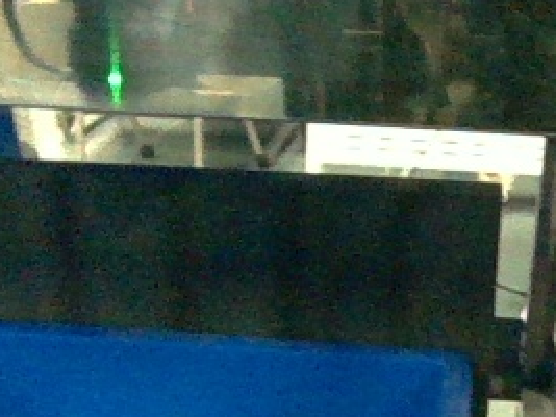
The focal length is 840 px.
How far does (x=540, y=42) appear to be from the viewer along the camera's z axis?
192 mm

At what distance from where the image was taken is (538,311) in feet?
2.978

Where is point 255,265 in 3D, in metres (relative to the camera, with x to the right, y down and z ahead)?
(-0.014, 0.036, 0.524)

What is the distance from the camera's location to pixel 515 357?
0.927 m

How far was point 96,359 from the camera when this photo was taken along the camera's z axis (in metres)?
0.544

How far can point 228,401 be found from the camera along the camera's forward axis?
1.738 feet

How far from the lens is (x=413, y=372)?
492 mm

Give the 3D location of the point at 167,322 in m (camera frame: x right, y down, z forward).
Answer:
(-0.069, 0.073, 0.548)

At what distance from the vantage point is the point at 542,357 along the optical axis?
91.2cm

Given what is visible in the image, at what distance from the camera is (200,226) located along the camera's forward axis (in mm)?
527

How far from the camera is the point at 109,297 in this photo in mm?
554
